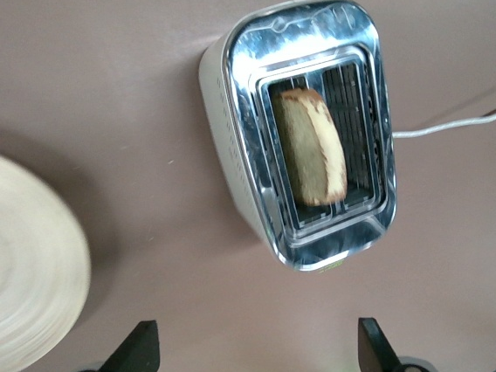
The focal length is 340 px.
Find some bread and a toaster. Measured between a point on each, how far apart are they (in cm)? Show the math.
Bread: at (311, 146), depth ≈ 28.2 cm
Toaster: at (317, 44), depth ≈ 28.2 cm
Gap across the image ≈ 8.6 cm
Depth gap = 28.2 − 28.2 = 0.0 cm
Distance = √(gap across the image² + depth gap²) = √(8.6² + 0.0²) = 8.6 cm
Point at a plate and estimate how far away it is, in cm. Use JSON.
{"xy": [45, 266], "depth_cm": 40.5}
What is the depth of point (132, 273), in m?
0.468
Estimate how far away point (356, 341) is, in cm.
66.0
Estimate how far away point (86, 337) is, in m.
0.474
